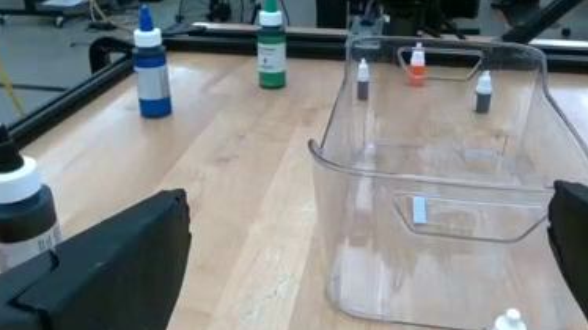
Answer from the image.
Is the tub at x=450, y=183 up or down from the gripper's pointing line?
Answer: Down.
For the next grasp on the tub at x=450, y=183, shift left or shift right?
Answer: Right.
